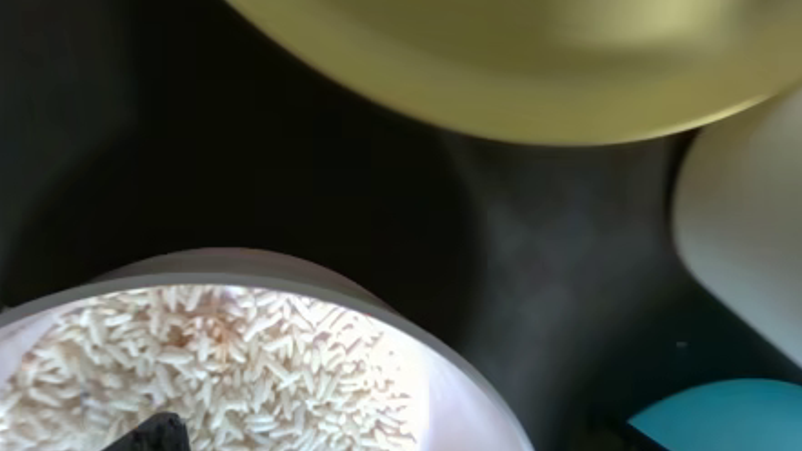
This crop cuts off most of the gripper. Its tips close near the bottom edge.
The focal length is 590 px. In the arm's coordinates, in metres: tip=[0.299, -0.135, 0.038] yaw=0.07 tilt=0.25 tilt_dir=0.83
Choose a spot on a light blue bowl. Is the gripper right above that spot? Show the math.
Light blue bowl: at (768, 435)
Going straight down, the gripper lands at: (341, 340)
Error right in the image ≈ 0.087 m
Error up in the image ≈ -0.016 m
Image right, in the arm's axes = (cos(yaw), sin(yaw)) = (cos(0.07), sin(0.07)) = (0.998, 0.070)
Image up, in the arm's axes = (-sin(yaw), cos(yaw)) = (-0.070, 0.998)
Move = error right × image right + error up × image up = 0.087 × (0.998, 0.070) + (-0.016) × (-0.070, 0.998) = (0.088, -0.010) m
Target = tip + move = (0.299, -0.135) + (0.088, -0.010) = (0.387, -0.145) m
Length of the move = √(0.088² + (-0.010)²) = 0.089 m
Lined up (within 0.02 m)? 0.089 ≥ 0.02, so no
